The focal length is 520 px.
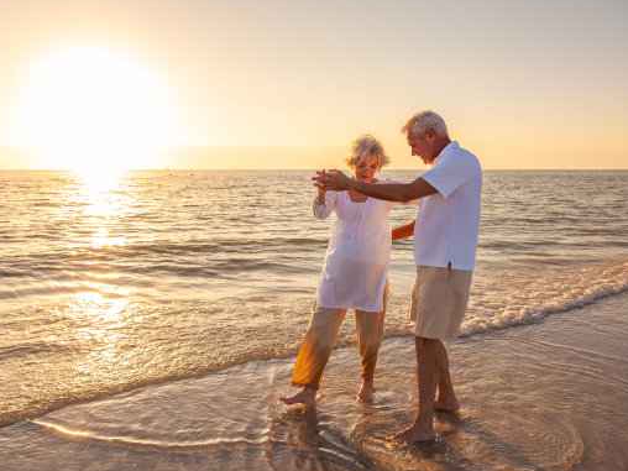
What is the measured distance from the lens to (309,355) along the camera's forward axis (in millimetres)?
4085

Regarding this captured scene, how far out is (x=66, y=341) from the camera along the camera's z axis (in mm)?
5732

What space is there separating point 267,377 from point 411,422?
1.42 meters

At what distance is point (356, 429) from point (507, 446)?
1010 mm

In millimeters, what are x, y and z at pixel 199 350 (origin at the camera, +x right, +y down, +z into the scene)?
(-1219, 1224, 5487)

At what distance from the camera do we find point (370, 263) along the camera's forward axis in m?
4.00

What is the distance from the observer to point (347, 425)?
381 cm

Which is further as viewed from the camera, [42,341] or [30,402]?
[42,341]

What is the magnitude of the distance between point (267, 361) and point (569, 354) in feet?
10.3

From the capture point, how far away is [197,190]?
52.5 metres

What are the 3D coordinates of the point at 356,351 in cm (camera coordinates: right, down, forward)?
(46, 125, 564)

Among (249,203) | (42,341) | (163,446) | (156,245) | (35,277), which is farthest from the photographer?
(249,203)

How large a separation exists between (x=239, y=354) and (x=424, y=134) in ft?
10.2

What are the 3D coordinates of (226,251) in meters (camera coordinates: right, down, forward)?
(-2.40, 0.44, 14.18)

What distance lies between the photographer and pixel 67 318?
673 cm

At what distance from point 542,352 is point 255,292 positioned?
15.4ft

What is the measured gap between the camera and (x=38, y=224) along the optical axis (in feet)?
65.1

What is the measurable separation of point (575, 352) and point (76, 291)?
7.48 meters

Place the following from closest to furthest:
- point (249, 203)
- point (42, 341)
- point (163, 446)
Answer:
point (163, 446)
point (42, 341)
point (249, 203)

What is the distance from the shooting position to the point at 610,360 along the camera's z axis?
532cm

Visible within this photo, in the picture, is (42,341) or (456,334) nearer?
(456,334)

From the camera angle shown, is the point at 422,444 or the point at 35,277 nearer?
the point at 422,444

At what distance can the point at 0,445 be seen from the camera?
3381 millimetres
